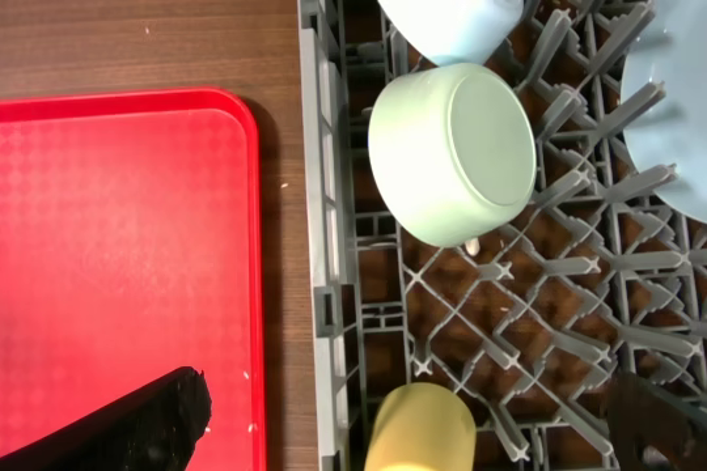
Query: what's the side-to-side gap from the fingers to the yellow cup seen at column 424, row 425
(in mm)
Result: Just about 12 mm to the right.
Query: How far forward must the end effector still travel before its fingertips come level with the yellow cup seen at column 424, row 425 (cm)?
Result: Around 11.7 cm forward.
